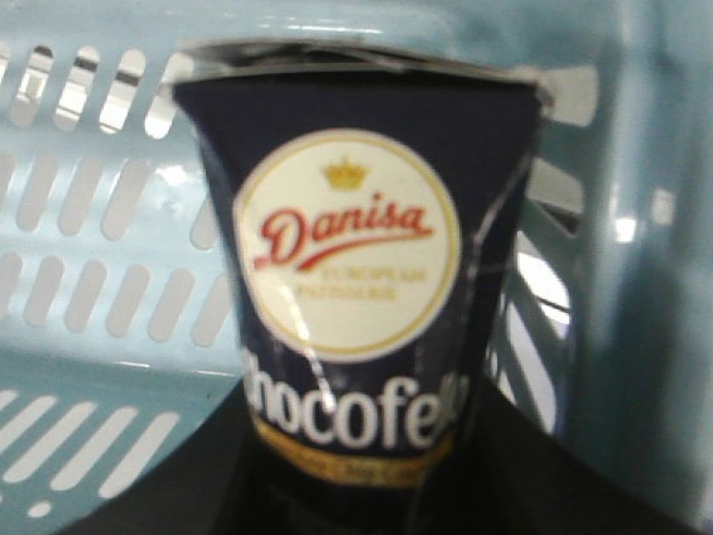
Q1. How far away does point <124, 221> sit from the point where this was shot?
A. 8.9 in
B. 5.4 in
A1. A

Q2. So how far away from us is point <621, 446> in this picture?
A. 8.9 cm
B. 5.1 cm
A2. A

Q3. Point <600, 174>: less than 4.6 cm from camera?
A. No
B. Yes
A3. A

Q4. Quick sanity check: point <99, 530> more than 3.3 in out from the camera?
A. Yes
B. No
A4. B

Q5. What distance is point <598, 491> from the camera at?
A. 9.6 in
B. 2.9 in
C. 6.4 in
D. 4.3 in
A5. B

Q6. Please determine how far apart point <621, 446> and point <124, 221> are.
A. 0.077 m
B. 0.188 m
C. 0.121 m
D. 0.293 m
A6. B

